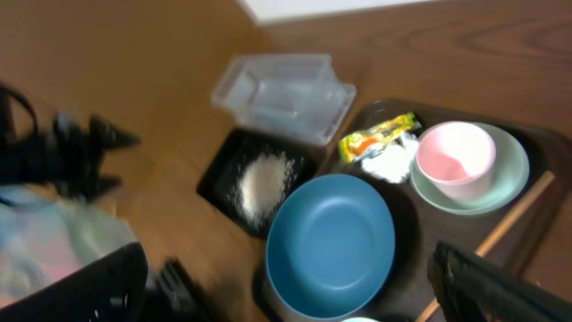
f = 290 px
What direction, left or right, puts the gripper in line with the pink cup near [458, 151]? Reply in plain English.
The pink cup near [458, 151] is positioned to the gripper's right.
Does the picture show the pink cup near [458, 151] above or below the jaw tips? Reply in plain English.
In the picture, the pink cup near [458, 151] is above the jaw tips.
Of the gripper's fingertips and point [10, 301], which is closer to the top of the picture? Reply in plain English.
The gripper's fingertips are closer to the top edge than point [10, 301].
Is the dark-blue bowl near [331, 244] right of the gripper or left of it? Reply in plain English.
With respect to the fingers, the dark-blue bowl near [331, 244] is located on the right.
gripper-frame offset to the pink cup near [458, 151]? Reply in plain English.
Measured from the fingertips in the tool frame, the pink cup near [458, 151] lies 0.194 m to the right, 0.054 m down and 0.227 m forward.
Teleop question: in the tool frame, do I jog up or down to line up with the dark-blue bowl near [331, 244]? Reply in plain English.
In the end effector's frame, pointing straight at the dark-blue bowl near [331, 244] requires the gripper to move down.
